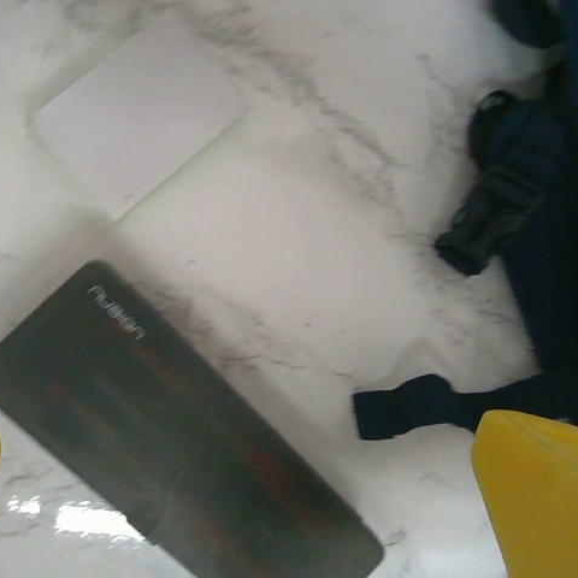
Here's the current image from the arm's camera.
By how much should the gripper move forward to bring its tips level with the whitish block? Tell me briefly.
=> Around 5.5 inches forward.
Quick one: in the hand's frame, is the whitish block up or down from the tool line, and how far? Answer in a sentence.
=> The whitish block is 2.0 inches up.
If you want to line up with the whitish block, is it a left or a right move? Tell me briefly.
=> Going by the photo, left.
